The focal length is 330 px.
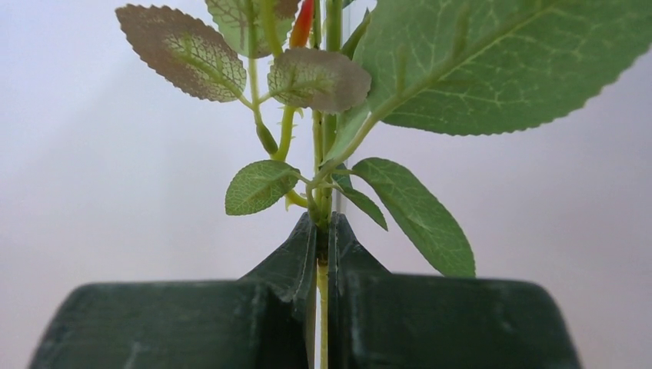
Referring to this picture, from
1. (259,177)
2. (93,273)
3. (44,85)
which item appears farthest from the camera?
(93,273)

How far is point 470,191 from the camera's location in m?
0.428

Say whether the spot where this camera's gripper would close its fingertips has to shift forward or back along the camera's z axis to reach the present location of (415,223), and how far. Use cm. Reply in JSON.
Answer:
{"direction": "back", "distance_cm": 3.5}

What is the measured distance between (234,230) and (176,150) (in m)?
0.152

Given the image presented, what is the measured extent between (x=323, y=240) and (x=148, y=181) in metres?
0.427

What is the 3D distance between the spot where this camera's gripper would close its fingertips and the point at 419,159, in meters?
0.312

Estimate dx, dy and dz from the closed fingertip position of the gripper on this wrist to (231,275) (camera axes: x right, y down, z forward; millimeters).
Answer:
(-144, 134, 390)

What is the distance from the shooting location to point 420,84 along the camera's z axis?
90 millimetres

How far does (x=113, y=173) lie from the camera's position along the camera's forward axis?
44.2cm

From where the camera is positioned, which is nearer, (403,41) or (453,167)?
(403,41)

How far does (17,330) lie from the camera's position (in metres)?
0.439

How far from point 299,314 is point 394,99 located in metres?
0.068

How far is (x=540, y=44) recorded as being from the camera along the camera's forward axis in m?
0.075

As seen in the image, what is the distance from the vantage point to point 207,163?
487mm

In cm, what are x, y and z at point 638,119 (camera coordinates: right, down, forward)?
(37.9, -7.6, 39.2)

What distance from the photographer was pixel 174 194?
479mm

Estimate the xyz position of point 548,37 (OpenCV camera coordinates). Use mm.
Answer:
(51, -33, 74)

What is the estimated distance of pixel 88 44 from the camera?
0.404 meters

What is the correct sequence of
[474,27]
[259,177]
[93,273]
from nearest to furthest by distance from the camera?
[474,27], [259,177], [93,273]

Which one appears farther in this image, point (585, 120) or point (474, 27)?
point (585, 120)

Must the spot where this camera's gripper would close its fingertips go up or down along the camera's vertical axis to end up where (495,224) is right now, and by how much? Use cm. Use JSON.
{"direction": "down", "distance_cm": 3.6}

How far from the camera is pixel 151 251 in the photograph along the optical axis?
0.484 m

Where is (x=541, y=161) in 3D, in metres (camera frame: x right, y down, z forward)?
(0.281, -0.027, 0.420)

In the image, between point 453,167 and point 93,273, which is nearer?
point 453,167

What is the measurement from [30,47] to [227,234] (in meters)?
0.340

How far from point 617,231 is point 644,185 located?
64 millimetres

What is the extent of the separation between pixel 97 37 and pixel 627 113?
65.5 centimetres
